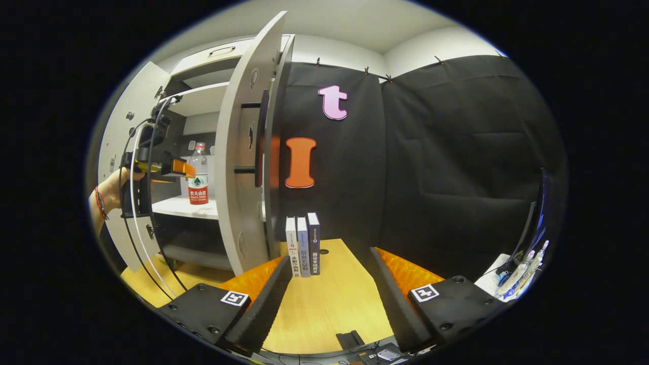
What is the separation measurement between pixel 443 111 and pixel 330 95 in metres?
0.654

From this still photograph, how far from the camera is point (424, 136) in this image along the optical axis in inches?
27.89

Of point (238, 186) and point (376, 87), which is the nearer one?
point (238, 186)

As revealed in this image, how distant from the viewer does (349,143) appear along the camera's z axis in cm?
87.1

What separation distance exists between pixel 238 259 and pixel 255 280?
90 mm

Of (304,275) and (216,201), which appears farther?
(304,275)

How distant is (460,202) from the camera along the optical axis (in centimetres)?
56.1

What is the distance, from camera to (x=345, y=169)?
881 millimetres

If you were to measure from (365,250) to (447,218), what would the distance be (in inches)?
22.67

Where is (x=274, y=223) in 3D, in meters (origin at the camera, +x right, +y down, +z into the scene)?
(-0.150, 0.123, 0.446)

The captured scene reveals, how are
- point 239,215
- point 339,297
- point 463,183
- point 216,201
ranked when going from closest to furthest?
point 216,201, point 239,215, point 339,297, point 463,183

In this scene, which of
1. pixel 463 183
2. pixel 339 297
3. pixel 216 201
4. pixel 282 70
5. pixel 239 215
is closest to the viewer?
pixel 216 201

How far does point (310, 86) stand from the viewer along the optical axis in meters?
0.789

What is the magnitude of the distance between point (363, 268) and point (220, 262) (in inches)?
22.91

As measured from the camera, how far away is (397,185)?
87.3 centimetres

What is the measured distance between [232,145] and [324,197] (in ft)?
2.410

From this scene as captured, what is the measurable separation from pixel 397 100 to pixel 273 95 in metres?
0.844

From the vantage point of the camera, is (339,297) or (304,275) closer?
(339,297)

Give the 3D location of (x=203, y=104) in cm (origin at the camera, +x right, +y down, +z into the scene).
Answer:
(-47.0, -36.1, 40.5)

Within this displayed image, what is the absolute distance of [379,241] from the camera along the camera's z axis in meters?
0.972

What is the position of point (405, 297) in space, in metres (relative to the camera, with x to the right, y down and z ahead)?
(0.046, 0.072, 0.062)

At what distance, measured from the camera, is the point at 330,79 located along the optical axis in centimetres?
81.1

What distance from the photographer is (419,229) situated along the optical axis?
745 millimetres
